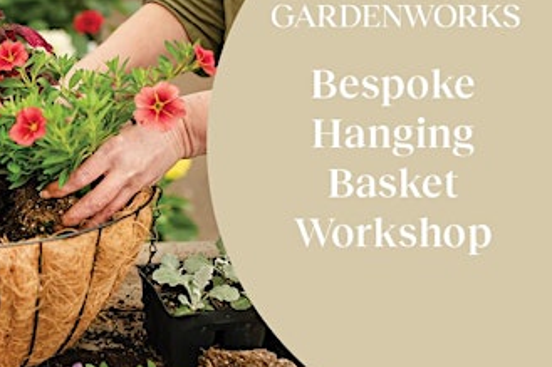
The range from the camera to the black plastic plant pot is 1.7 m.
